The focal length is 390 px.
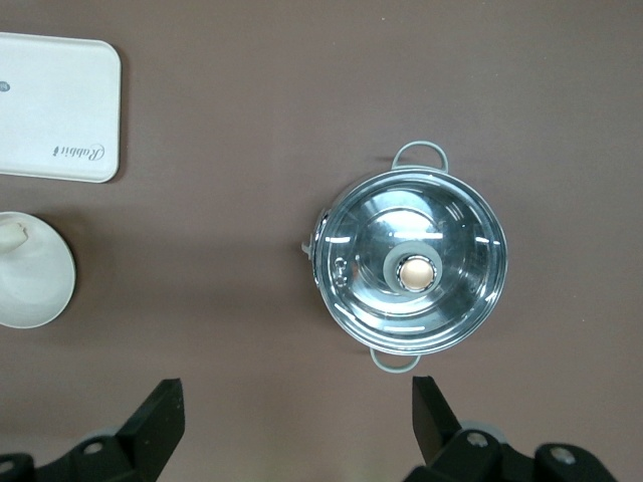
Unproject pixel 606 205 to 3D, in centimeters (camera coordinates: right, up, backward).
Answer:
(43.7, 5.8, -59.6)

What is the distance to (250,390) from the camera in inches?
26.41

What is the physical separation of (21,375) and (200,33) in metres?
0.673

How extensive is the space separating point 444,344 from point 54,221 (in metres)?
0.657

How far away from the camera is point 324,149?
612mm

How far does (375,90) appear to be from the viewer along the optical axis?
59.6cm

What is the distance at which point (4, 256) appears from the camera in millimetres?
653

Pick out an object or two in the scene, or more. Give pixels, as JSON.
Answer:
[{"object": "glass lid", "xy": [412, 264]}]

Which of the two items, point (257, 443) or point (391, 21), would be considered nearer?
point (391, 21)

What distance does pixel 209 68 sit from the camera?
0.606 meters

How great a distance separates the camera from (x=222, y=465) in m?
0.693

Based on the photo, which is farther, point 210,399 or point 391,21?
point 210,399

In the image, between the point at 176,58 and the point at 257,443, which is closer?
the point at 176,58

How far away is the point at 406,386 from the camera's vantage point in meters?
0.653

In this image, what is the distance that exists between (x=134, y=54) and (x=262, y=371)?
55.7 centimetres

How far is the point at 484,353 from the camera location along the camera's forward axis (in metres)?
0.638

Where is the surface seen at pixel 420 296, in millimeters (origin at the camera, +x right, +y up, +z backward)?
(142, -80, -574)

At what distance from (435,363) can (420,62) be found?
47.9cm
